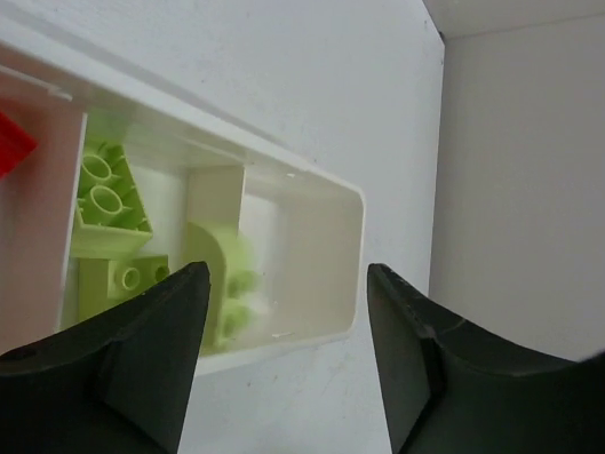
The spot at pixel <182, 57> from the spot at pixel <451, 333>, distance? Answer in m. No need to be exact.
0.21
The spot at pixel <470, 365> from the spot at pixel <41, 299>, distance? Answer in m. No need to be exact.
0.14
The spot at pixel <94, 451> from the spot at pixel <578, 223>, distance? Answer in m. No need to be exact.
0.69
